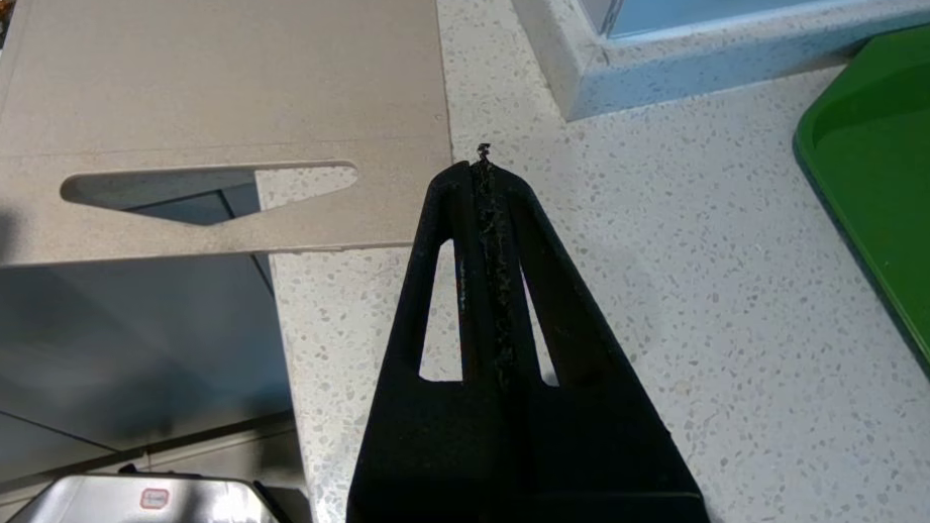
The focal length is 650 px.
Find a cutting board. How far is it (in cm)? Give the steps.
Pixel: (223, 41)
Edges: (2, 56), (438, 33)
Span in pixels = sqrt((438 - 2)^2 + (56 - 33)^2) = 437 px
Actual span: about 25.5 cm
Distance = focal length * actual span / span in pixels = 650 * 25.5 / 437 = 37.9 cm
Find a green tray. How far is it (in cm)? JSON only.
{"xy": [927, 135], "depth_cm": 36.5}
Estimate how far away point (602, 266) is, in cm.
32.5
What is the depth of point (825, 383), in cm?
29.7
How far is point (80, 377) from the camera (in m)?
0.669
